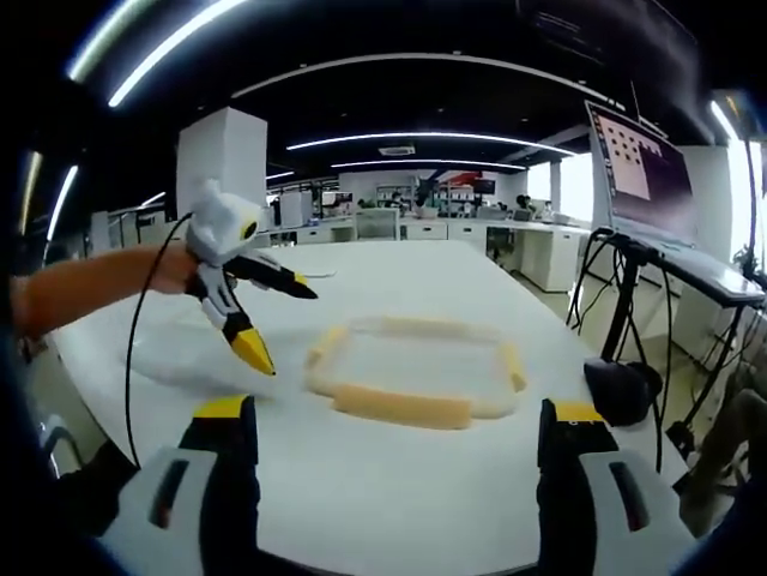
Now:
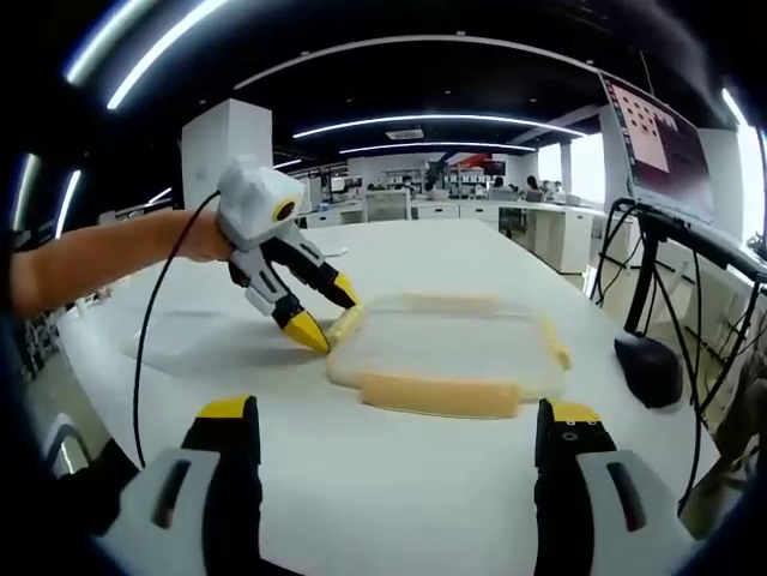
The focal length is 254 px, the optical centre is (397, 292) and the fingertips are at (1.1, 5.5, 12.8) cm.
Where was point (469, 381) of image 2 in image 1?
[436, 398]
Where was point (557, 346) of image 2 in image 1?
[513, 369]
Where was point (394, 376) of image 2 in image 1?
[368, 388]
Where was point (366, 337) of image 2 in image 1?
[345, 353]
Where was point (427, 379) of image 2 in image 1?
[400, 395]
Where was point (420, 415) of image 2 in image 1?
[388, 424]
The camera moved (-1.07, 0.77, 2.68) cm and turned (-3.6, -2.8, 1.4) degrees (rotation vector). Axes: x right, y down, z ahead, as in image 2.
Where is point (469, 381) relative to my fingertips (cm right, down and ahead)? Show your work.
Match in image 1: (436, 398)
Lens distortion: too large to triangulate
Depth ≈ 16.8 cm
Right of the camera ≈ 5.1 cm
Down from the camera ≈ 6.3 cm
From the fingertips = (right, down, depth) - fingertips = (5.1, 6.3, 16.8) - (1.1, 5.5, 12.8) = (4.0, 0.8, 4.0) cm
Would closing now pinch that exact spot? no
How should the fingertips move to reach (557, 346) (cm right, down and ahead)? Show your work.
Match in image 1: (513, 369)
Lens distortion: too large to triangulate
Depth ≈ 20.5 cm
Right of the camera ≈ 15.4 cm
Down from the camera ≈ 5.1 cm
From the fingertips = (right, down, depth) - fingertips = (15.4, 5.1, 20.5) - (1.1, 5.5, 12.8) = (14.3, -0.4, 7.7) cm
Would closing now pinch that exact spot? no
